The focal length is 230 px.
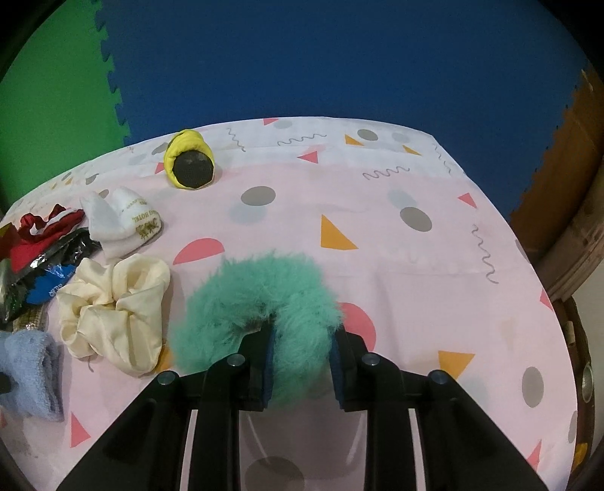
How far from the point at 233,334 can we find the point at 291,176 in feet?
0.549

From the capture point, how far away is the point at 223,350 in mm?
93

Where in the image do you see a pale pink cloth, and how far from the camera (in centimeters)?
(378,242), 16.5 centimeters

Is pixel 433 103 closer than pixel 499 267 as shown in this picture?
No

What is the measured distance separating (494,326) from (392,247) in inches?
3.97

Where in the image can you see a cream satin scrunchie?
[113,310]

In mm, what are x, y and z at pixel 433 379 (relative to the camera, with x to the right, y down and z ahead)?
(46, 43, 63)

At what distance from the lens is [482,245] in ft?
0.545

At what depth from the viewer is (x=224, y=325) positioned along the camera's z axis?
0.099 meters

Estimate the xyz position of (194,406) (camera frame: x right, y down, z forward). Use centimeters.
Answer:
(-3.6, 5.1, 6.1)

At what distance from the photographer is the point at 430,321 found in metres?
0.123

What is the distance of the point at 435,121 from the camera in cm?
31.7

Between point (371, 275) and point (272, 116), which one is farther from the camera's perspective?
point (272, 116)

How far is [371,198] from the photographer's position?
0.654 ft

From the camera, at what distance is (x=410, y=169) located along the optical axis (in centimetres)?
24.2

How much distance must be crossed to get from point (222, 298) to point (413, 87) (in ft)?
1.359

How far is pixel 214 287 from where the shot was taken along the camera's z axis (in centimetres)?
11.1

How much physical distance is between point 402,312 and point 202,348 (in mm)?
112

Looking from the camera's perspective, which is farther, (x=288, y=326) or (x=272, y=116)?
(x=272, y=116)

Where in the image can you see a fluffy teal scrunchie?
(257, 302)

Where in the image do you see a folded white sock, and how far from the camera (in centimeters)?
[121, 223], 14.1 centimeters
